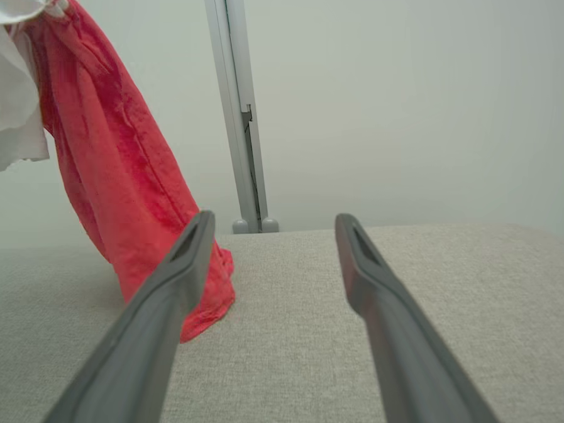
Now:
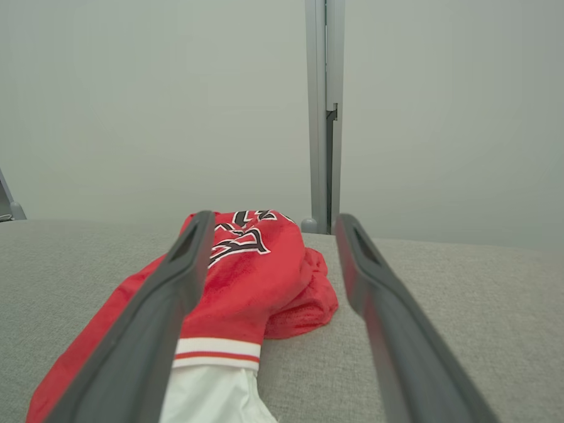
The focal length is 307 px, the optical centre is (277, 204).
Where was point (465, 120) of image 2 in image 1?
[369, 112]
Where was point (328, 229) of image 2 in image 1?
[259, 228]
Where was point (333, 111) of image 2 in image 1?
[247, 112]
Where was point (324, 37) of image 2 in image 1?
[228, 40]
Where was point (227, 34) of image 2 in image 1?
[129, 41]
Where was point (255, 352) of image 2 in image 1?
hidden
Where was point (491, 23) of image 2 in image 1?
[379, 20]
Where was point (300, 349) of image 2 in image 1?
[196, 351]
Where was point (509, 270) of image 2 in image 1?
[403, 247]
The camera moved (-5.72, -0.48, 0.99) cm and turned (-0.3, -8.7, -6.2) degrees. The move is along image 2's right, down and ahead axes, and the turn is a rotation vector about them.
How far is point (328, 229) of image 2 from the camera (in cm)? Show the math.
In image 1: (259, 228)
Lens distortion: small
Corrected for the turn = (259, 228) rotated by (0.3, 8.7, 6.2) degrees = (303, 227)
Disparity in x = 303 - 328 = -25 px
Pixels from centre = 303 - 277 = 26 px
Depth = (focal length * move right - pixels from centre * move ahead) / disparity = (307 * (-5.72) - 26 * 0.99) / (-25) = (-1756.04 - 25.74) / (-25) = -1781.78 / (-25) = 71.3 cm
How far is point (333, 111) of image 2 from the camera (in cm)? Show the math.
In image 1: (247, 112)
Lens distortion: small
Corrected for the turn = (247, 112) rotated by (0.3, 8.7, 6.2) degrees = (304, 110)
Disparity in x = 304 - 333 = -29 px
Pixels from centre = 304 - 277 = 27 px
Depth = (focal length * move right - pixels from centre * move ahead) / disparity = (307 * (-5.72) - 27 * 0.99) / (-29) = (-1756.04 - 26.73) / (-29) = -1782.77 / (-29) = 61.5 cm
